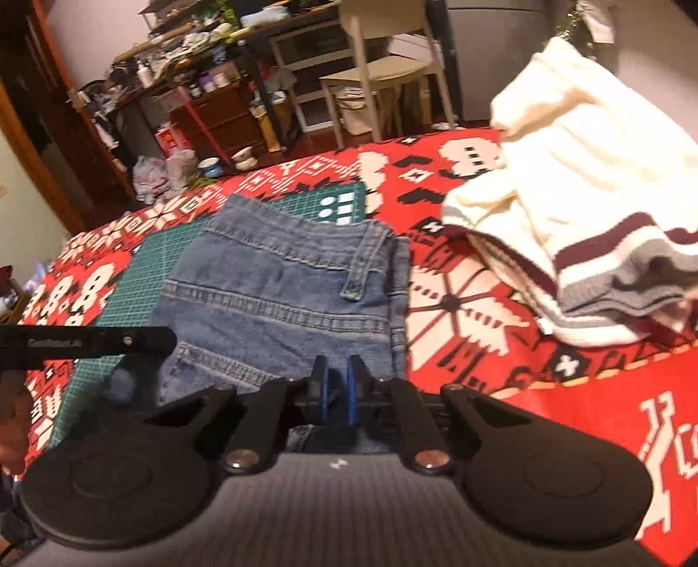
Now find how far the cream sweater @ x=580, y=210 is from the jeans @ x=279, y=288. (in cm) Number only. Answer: 20.9
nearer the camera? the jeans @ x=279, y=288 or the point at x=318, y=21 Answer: jeans @ x=279, y=288
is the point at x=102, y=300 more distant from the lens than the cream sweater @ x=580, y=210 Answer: yep
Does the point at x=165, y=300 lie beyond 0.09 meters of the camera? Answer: yep
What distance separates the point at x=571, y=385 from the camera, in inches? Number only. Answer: 5.3
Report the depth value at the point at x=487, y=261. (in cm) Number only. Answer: 20.2
